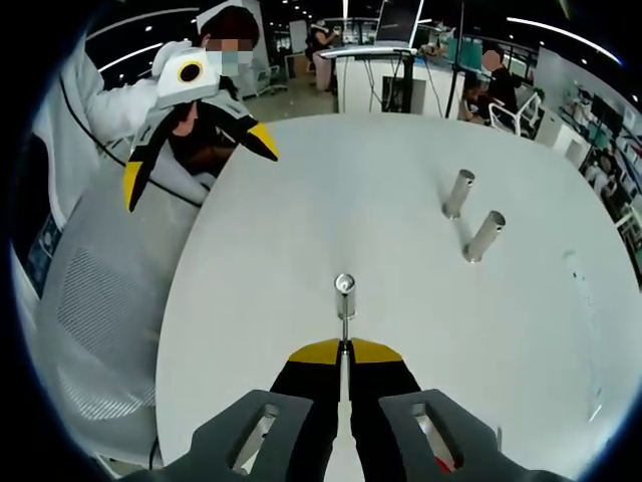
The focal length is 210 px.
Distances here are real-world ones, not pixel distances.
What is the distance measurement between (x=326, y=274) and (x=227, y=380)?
14.6cm

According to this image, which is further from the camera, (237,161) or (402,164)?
(237,161)

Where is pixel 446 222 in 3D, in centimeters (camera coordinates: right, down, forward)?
(14.0, -2.8, 23.7)

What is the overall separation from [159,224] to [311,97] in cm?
345.0

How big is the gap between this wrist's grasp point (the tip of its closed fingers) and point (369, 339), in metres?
0.055

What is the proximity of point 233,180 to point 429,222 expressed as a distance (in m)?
0.309

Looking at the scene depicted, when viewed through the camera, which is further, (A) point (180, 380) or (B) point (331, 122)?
(B) point (331, 122)

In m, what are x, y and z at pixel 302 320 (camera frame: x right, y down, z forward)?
(-0.029, 0.069, 0.183)

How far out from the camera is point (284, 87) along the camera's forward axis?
3.433m

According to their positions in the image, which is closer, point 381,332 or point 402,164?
point 381,332

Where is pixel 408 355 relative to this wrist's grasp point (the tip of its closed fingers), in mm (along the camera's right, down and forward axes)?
(60, 34, 32)

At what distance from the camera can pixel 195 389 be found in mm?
140

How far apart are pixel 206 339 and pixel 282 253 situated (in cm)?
12.7

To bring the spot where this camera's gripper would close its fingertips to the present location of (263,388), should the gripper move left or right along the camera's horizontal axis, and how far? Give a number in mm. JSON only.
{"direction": "left", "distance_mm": 66}

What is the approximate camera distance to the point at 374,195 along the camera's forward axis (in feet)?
0.886

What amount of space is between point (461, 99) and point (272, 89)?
365.2 cm

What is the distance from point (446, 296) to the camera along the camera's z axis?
185 mm

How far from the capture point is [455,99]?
4.541 feet

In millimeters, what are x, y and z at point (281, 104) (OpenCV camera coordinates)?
(-827, -2191, 2719)

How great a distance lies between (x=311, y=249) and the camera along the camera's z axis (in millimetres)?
228

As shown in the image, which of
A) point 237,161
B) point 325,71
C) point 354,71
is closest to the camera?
point 237,161

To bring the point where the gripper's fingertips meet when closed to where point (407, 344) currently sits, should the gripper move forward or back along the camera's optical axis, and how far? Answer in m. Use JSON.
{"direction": "forward", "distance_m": 0.037}

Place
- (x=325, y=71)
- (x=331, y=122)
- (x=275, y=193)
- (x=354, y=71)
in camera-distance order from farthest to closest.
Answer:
(x=325, y=71) → (x=354, y=71) → (x=331, y=122) → (x=275, y=193)

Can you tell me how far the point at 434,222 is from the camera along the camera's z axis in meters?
0.239

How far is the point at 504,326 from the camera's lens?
0.155 metres

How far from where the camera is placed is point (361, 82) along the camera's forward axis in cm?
135.2

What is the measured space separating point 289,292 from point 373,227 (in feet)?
0.386
